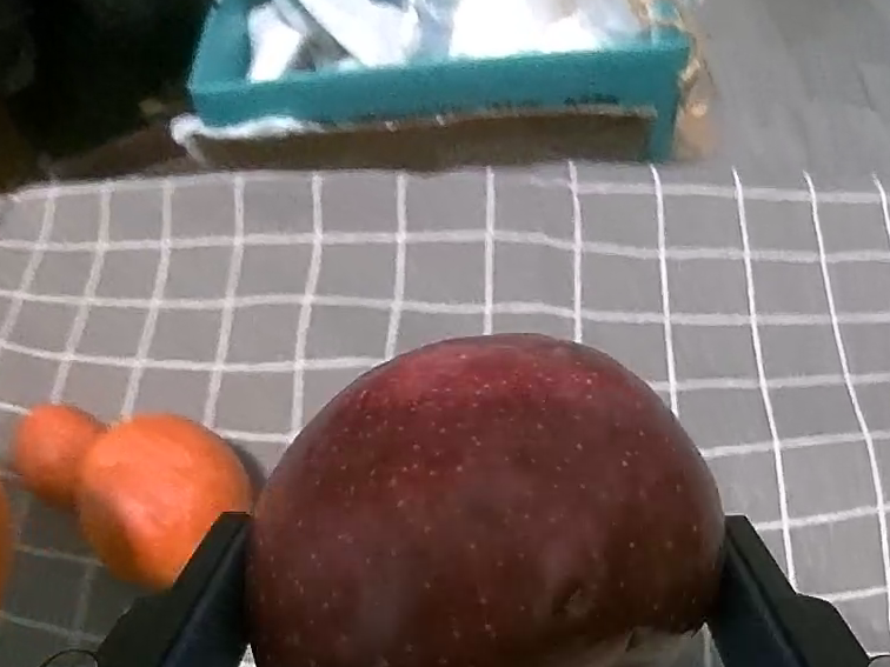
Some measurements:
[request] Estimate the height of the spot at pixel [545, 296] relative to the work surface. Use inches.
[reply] 0.0 inches
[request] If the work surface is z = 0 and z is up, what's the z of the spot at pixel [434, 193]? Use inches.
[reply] 0.8 inches
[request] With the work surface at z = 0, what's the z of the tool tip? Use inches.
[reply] 5.1 inches
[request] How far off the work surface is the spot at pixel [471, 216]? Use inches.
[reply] 0.7 inches
